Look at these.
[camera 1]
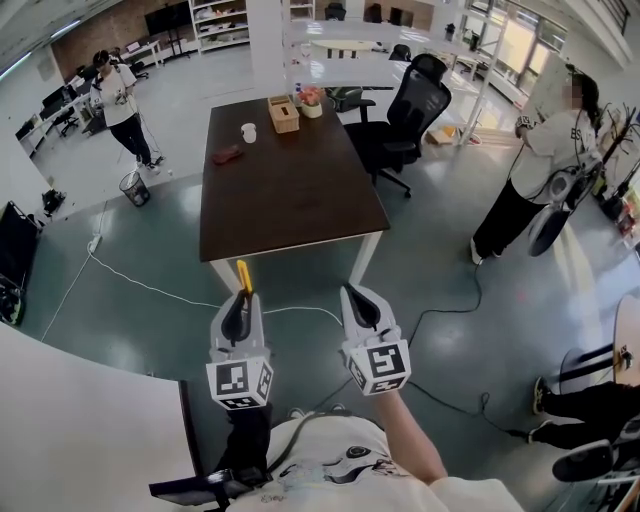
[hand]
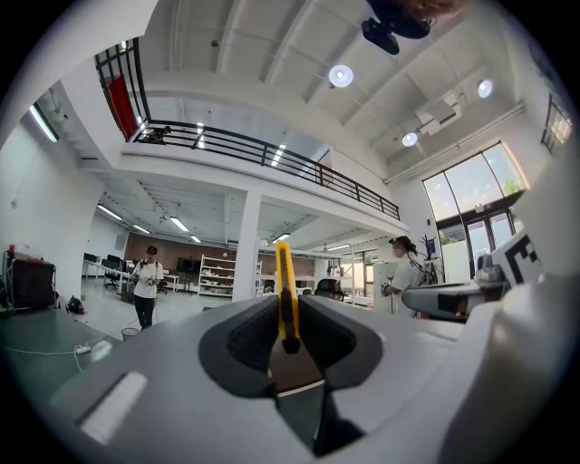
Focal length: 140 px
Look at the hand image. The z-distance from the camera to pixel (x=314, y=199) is 2.32 metres.
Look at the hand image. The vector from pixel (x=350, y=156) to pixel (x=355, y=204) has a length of 2.13 metres.
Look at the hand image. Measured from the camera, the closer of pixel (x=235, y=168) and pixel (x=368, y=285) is pixel (x=235, y=168).
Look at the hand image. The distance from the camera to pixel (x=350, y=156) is 3.74 metres.
